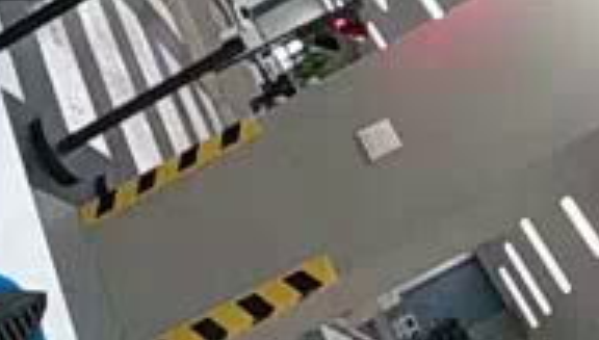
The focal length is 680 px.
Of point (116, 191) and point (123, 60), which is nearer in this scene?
point (116, 191)

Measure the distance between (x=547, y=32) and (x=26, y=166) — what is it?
1.955 m

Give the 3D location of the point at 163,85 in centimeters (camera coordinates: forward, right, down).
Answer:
(269.2, -54.8, -34.0)

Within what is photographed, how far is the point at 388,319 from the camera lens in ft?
30.170

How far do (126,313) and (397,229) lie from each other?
1038 mm

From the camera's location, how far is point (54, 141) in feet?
9.186

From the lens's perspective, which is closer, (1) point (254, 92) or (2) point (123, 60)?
(2) point (123, 60)

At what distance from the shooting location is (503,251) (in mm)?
8651

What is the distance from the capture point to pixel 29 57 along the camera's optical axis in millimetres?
2990

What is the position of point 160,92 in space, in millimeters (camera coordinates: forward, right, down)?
(2689, -560, -315)

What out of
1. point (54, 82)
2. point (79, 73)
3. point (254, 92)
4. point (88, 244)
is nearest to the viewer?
point (88, 244)

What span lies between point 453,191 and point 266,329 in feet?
2.900

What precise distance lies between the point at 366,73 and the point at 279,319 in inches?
38.76

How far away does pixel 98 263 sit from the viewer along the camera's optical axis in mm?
2591

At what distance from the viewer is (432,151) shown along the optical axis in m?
2.404

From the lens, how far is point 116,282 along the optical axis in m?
2.550

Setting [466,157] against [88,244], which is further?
[88,244]

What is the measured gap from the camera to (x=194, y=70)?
272.1 cm

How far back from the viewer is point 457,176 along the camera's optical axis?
2.353 meters

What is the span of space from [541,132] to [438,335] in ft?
24.373

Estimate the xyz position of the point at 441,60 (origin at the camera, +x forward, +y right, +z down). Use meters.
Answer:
(2.506, 0.520, -0.406)

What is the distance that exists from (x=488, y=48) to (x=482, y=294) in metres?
7.405

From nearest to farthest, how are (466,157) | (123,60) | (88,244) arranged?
(466,157) < (88,244) < (123,60)
